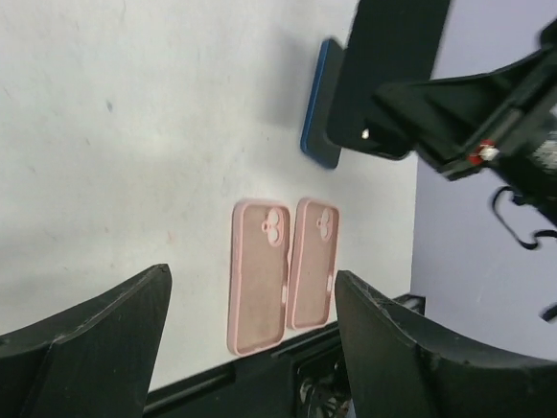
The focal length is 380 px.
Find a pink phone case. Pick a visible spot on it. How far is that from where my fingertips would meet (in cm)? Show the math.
Where the fingertips would meet: at (250, 276), depth ≈ 14.9 cm
Pink phone case: at (260, 231), depth ≈ 38.5 cm
Forward = object depth - fingertip depth = 38.5 - 14.9 = 23.6 cm
Right of the fingertips ≈ 0.2 cm
Down from the fingertips ≈ -1.9 cm
Total distance = √(forward² + right² + down²) = √(23.6² + 0.2² + (-1.9)²) = 23.7 cm
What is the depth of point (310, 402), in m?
0.45
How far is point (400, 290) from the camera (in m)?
0.66
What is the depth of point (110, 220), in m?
0.27
